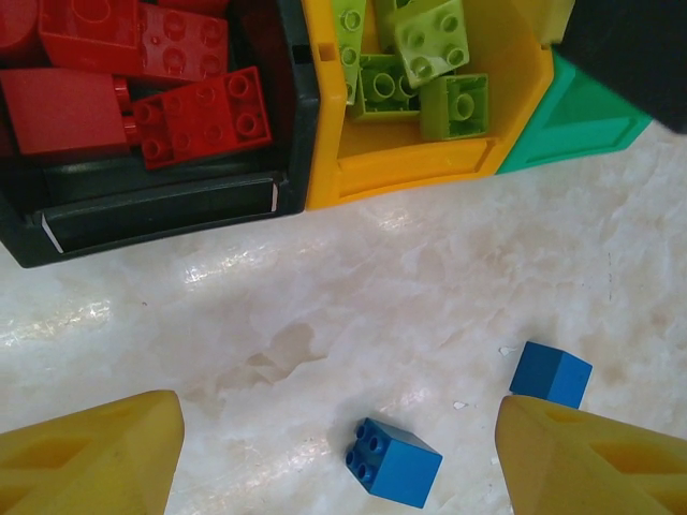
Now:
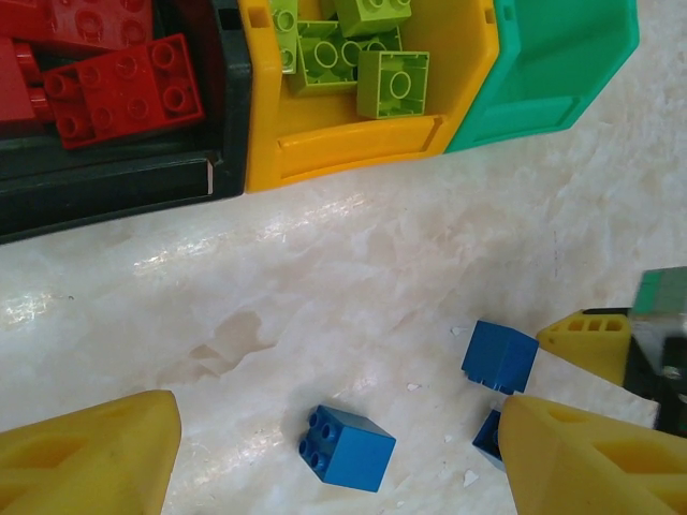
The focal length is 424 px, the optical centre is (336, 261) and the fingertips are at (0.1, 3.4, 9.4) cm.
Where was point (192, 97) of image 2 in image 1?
[262, 122]
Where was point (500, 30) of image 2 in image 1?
[555, 55]
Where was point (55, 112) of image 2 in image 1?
[141, 136]
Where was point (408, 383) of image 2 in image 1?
[455, 401]
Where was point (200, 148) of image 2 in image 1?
[266, 169]
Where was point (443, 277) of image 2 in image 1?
[492, 296]
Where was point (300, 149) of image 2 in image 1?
[358, 170]
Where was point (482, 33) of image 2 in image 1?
[538, 58]
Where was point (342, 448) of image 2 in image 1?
[389, 461]
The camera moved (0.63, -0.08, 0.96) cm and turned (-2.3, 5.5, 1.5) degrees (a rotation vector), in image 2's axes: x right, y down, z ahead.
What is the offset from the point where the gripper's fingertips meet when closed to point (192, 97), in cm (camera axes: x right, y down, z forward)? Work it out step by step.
Match in image 1: (262, 122)
Lens distortion: small
With the camera's turn undone = (262, 122) rotated by (2.3, -5.5, -1.5) degrees = (214, 102)
Parallax in x = 214 - 192 = 22 px
Pixels from centre = 214 - 336 = -122 px
Depth = (focal length · move right - pixels from centre · move ahead) / parallax = (424 · 0.63 - (-122) · 0.96) / 22 = (267.12 - (-117.12)) / 22 = 384.24 / 22 = 17.5 cm
Right of the camera = (x - centre x) · depth / focal length = (192 - 336) · 17.5 / 424 = -5.9 cm
Down from the camera = (y - centre y) · depth / focal length = (97 - 261) · 17.5 / 424 = -6.8 cm
From the fingertips = (right, down, depth) - fingertips = (-5.9, -6.8, 17.5) - (0.1, 3.4, 9.4) = (-6.0, -10.2, 8.1) cm
Is that point where the fingertips would close? no
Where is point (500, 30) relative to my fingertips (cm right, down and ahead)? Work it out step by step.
Match in image 1: (555, 55)
Lens distortion: small
With the camera's turn undone = (555, 55) rotated by (2.3, -5.5, -1.5) degrees = (504, 38)
Parallax in y = 38 - 30 = 8 px, too small to triangulate
Estimated depth ≈ 19.6 cm
Right of the camera ≈ 7.7 cm
Down from the camera ≈ -10.8 cm
From the fingertips = (right, down, depth) - fingertips = (7.7, -10.8, 19.6) - (0.1, 3.4, 9.4) = (7.6, -14.2, 10.2) cm
Is that point where the fingertips would close? no
